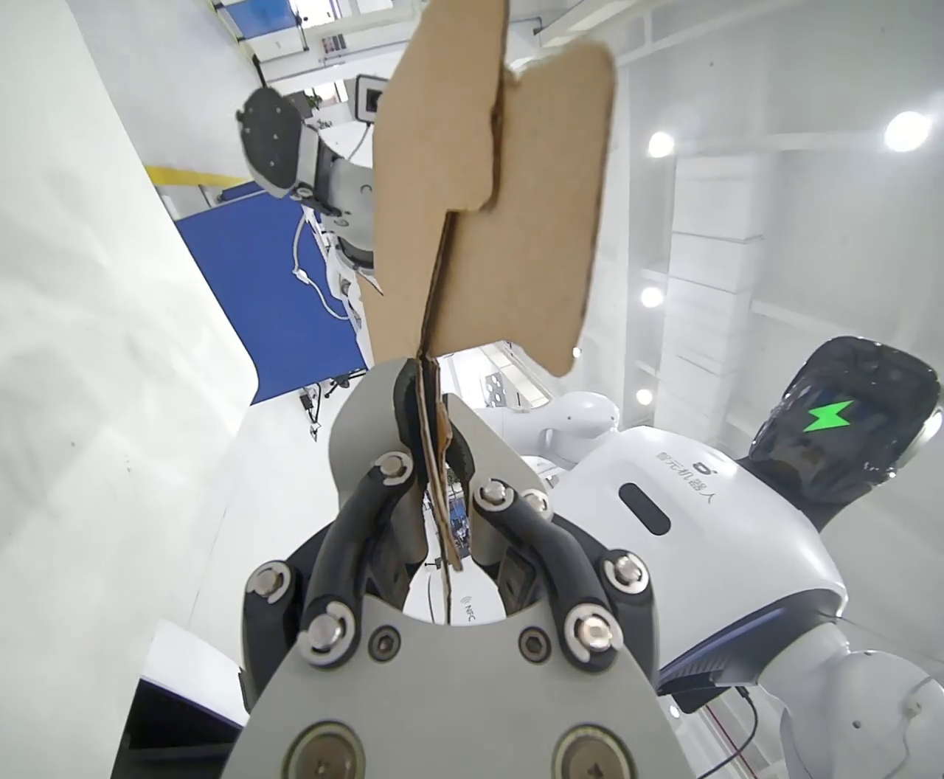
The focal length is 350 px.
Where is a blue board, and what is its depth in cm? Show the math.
Location: (240, 244)
Endpoints: (233, 203), (310, 384)
Apparent size = sqrt((310 - 233)^2 + (384 - 203)^2) = 197 px
Real size ≈ 58.7 cm
Depth = focal length * real size / apparent size = 350 * 58.7 / 197 = 104.3 cm
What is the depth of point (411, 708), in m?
0.051
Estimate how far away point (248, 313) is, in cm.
108.5
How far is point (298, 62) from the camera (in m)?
4.465
